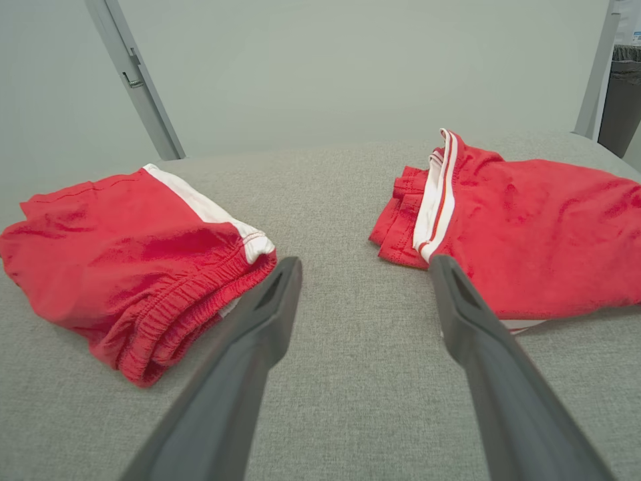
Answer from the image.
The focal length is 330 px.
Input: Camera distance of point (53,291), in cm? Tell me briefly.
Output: The range from the camera to point (53,291) is 25cm.
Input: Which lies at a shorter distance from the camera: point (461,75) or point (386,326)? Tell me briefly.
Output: Comparing point (461,75) with point (386,326), the nearer to the camera is point (386,326).
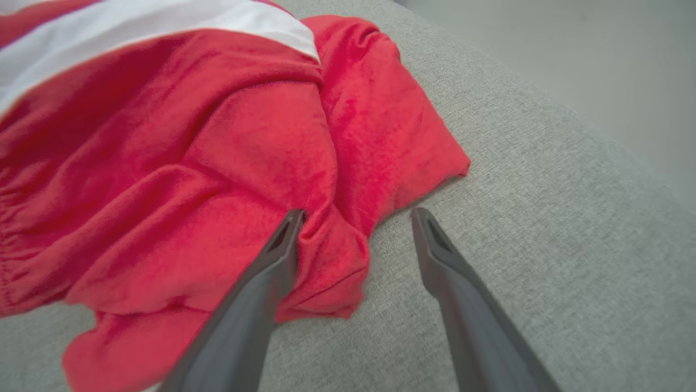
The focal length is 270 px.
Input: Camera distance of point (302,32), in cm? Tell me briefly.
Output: The range from the camera to point (302,32) is 14cm.
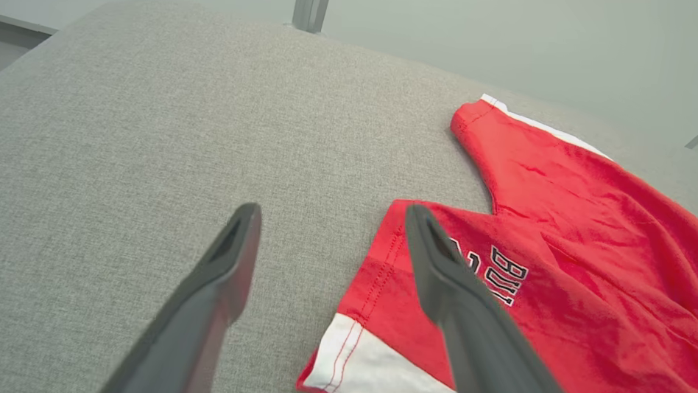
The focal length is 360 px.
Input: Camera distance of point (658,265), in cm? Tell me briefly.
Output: The range from the camera to point (658,265) is 29cm.
